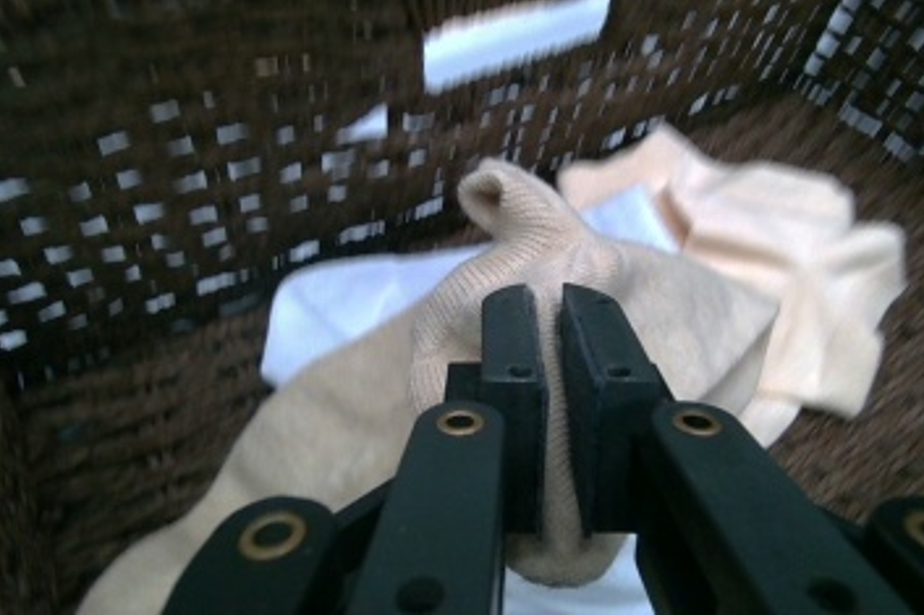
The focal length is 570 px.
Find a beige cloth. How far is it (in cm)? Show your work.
Position in the image: (757, 215)
Edges: (662, 125), (871, 387)
Span in the image = sqrt((871 - 662)^2 + (387 - 125)^2) = 335 px
Real span: about 13.7 cm
Distance from the camera = focal length * real span / span in the image = 570 * 13.7 / 335 = 23.3 cm
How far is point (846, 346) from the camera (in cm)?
19.8
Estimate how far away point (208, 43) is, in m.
0.138
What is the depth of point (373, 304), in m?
0.190
